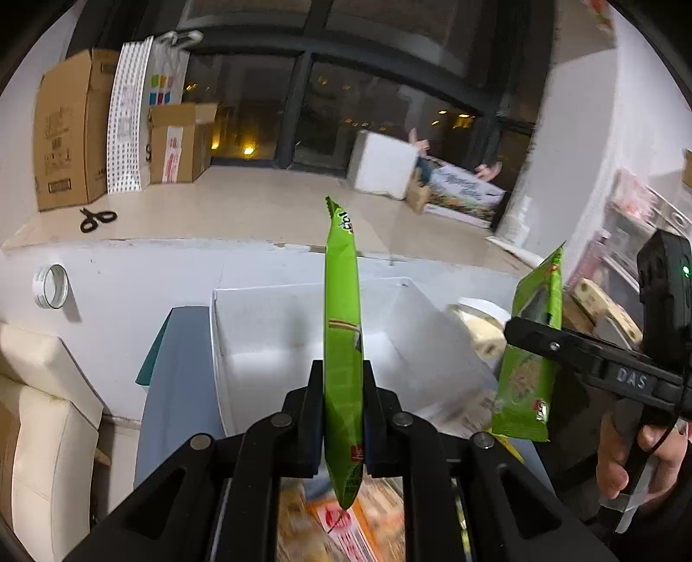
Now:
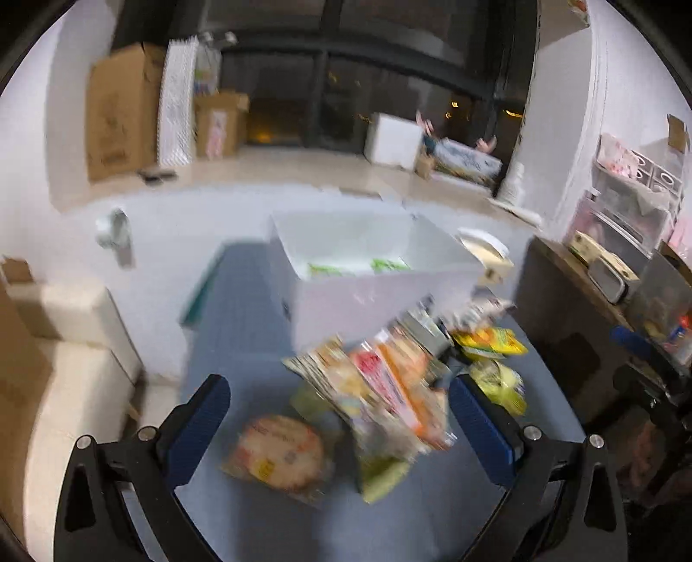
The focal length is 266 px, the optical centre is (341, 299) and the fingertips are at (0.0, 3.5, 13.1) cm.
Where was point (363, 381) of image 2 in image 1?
[329, 545]
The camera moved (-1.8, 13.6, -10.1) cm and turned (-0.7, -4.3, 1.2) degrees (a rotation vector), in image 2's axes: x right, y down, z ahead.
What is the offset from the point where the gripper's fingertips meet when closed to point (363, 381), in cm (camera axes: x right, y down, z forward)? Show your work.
In image 1: (329, 545)
Lens distortion: too large to triangulate
Estimated depth ~ 24.7 cm
Right of the camera ~ 2.1 cm
Down from the camera ~ 7.9 cm
From the fingertips = (right, down, depth) - fingertips = (2.1, 7.9, 24.7) - (0.0, 3.5, 13.1) = (2.1, 4.4, 11.6) cm
If I closed now, would that point be between the fingertips? no
